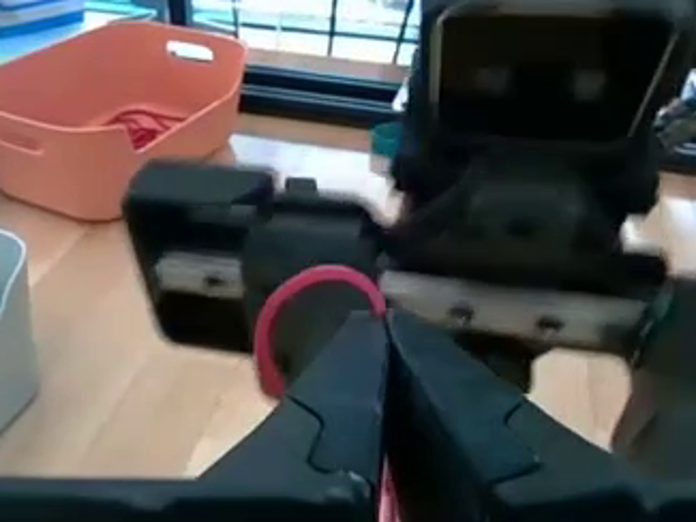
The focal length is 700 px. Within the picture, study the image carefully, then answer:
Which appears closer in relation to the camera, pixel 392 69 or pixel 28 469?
pixel 28 469

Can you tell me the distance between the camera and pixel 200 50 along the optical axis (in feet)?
1.902

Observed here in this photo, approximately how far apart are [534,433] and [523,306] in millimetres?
89

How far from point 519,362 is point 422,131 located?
0.192ft

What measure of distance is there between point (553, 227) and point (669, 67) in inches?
1.55

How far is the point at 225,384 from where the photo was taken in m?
0.359

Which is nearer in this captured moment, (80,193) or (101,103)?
(80,193)

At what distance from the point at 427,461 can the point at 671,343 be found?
0.278ft

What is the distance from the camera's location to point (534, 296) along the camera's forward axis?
156 mm

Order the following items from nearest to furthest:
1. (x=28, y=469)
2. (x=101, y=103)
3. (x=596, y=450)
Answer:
(x=596, y=450)
(x=28, y=469)
(x=101, y=103)

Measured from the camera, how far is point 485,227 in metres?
0.155

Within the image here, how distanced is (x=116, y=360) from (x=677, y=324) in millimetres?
297

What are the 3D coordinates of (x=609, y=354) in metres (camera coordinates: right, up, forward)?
(0.058, -0.021, 0.159)

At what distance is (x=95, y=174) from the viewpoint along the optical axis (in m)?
0.440

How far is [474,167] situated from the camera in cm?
15.8

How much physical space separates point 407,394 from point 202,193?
0.086 metres

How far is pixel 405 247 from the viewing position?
160mm

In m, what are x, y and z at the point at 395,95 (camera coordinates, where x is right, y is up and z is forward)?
(0.043, 0.153, 0.634)

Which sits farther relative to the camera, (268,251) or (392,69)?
(392,69)

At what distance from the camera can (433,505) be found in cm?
7.7

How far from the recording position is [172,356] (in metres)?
0.372

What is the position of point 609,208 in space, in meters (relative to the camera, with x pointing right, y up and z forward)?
(0.059, 0.012, 0.158)

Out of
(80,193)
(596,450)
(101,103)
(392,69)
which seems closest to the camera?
(596,450)
